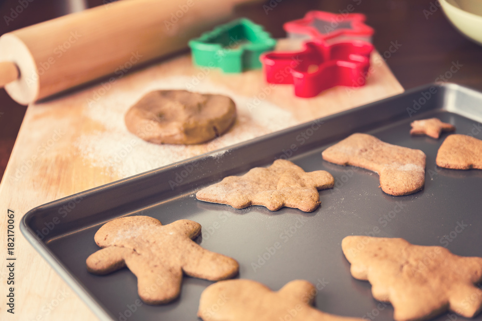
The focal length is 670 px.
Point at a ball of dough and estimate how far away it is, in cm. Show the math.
Position in the image: (180, 117)
Edge pixels: (125, 119), (235, 115)
Size in pixels = √((235 − 125)² + (119 − 115)²) = 110 px
Actual size ≈ 8.8 cm
Distance from the camera = focal length × actual size / size in pixels = 670 × 8.8 / 110 = 53.6 cm
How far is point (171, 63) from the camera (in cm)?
67.7
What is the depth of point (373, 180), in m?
0.478
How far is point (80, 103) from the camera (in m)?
0.604
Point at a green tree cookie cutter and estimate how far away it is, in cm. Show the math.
Position in the image: (232, 46)
Edge pixels: (193, 52), (274, 40)
Size in pixels = √((274 − 193)² + (52 − 40)²) = 82 px
Actual size ≈ 8.1 cm
Distance from the camera = focal length × actual size / size in pixels = 670 × 8.1 / 82 = 66.2 cm
